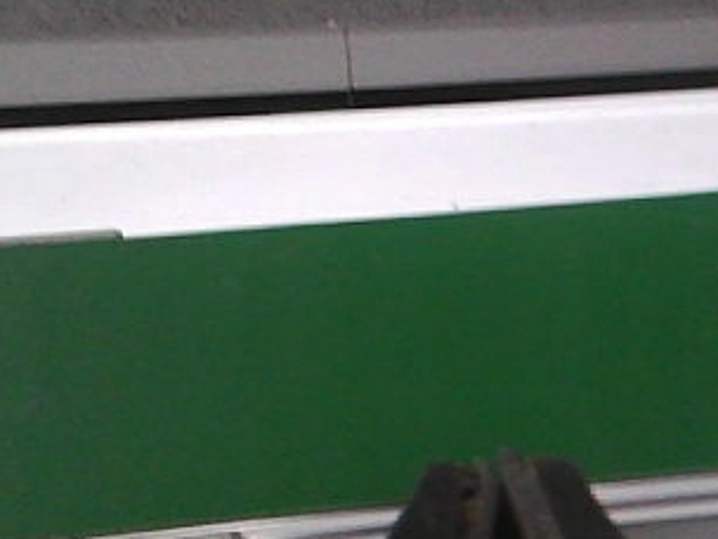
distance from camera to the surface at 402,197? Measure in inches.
Depth: 24.3 in.

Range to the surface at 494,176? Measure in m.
About 0.626 m from the camera.

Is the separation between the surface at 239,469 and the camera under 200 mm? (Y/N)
N

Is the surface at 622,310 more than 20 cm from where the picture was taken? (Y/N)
Y

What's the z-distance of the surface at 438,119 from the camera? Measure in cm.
The camera is 66.7 cm from the surface at 438,119.

